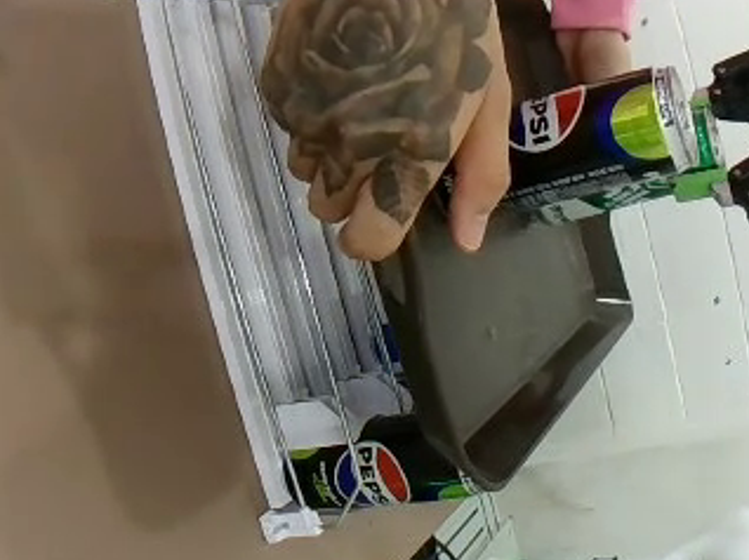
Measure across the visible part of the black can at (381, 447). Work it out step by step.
Actual size ≈ 5.2 cm
Edges: (379, 417), (387, 503)
Size in pixels = √((387 − 379)² + (503 − 417)²) = 86 px
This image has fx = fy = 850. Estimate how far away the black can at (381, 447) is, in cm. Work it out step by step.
Distance from the camera = focal length × actual size / size in pixels = 850 × 5.2 / 86 = 51.4 cm
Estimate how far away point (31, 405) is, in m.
0.375
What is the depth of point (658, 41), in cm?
187.2
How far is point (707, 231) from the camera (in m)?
1.961
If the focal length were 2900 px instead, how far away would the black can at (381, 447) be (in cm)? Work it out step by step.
Distance from the camera = focal length × actual size / size in pixels = 2900 × 5.2 / 86 = 175.3 cm
